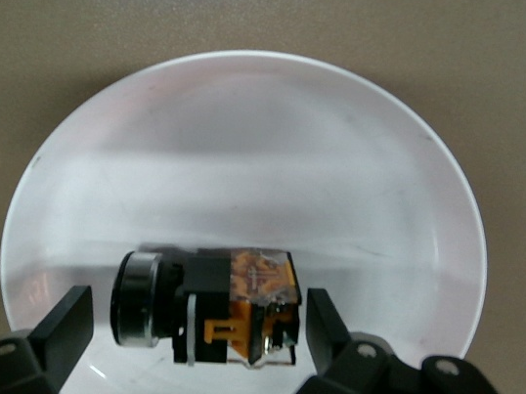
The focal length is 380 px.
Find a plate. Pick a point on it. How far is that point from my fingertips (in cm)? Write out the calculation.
Where the fingertips would meet: pixel (203, 298), depth ≈ 16.4 cm
Plate: pixel (240, 149), depth ≈ 14.7 cm
Forward = object depth − fingertip depth = 14.7 − 16.4 = -1.7 cm
Right of the fingertips ≈ 1.5 cm
Down from the fingertips ≈ -6.4 cm
Total distance = √(forward² + right² + down²) = √((-1.7)² + 1.5² + (-6.4)²) = 6.8 cm
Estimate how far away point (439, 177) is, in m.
0.137
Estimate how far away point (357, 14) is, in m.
0.136
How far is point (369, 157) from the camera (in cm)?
14.6
